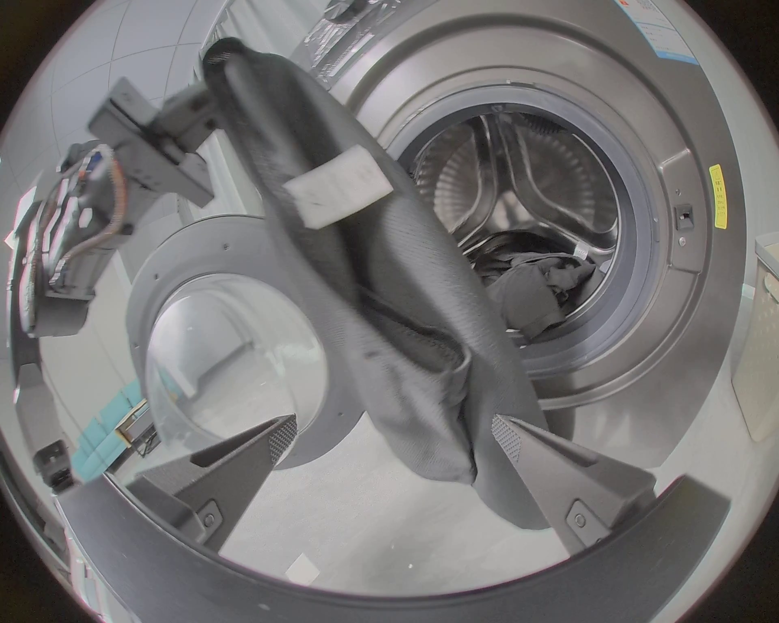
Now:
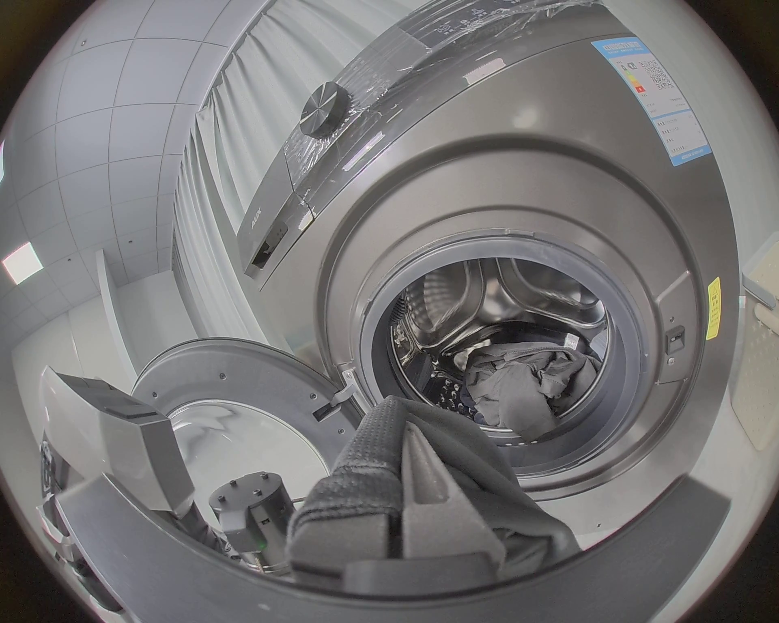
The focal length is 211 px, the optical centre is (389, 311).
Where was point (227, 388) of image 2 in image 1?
[229, 260]
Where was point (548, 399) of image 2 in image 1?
[555, 293]
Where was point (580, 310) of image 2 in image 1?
[592, 234]
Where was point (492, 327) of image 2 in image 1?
[502, 237]
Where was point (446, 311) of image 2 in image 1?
[456, 220]
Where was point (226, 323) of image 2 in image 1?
hidden
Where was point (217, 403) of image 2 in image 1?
[217, 277]
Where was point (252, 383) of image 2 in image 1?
[254, 252]
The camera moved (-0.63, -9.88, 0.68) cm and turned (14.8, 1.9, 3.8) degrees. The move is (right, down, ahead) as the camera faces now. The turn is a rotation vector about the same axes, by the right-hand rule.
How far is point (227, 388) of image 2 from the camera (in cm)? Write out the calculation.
Match in image 1: (229, 260)
Lens distortion: too large to triangulate
Estimated depth: about 23.6 cm
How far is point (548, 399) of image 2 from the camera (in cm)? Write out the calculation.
Match in image 1: (555, 293)
Lens distortion: too large to triangulate
Estimated depth: about 24.4 cm
